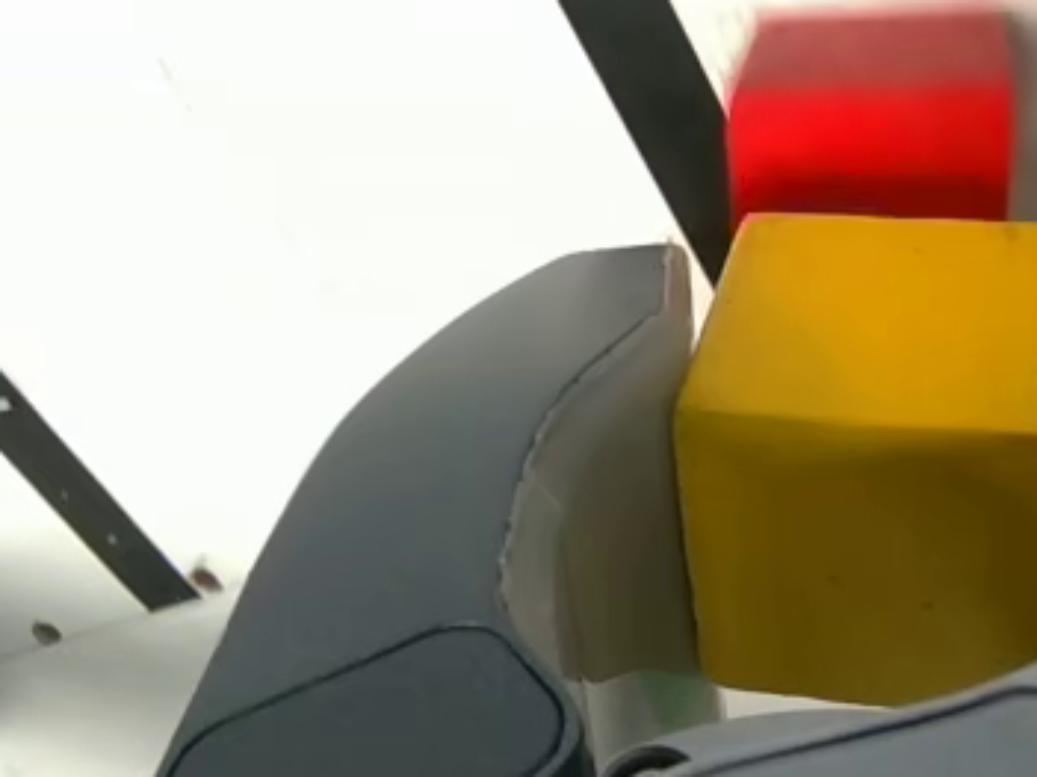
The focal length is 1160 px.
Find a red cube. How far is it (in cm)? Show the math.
Pixel: (873, 122)
Edge pixels: (724, 112), (1017, 108)
Apparent size = √((1017 - 724)² + (112 - 108)²) = 293 px
Real size ≈ 4.0 cm
Depth = focal length · real size / apparent size = 1160 · 4.0 / 293 = 15.8 cm
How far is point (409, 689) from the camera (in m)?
0.072
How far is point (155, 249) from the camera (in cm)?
24.5
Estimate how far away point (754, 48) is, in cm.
17.9
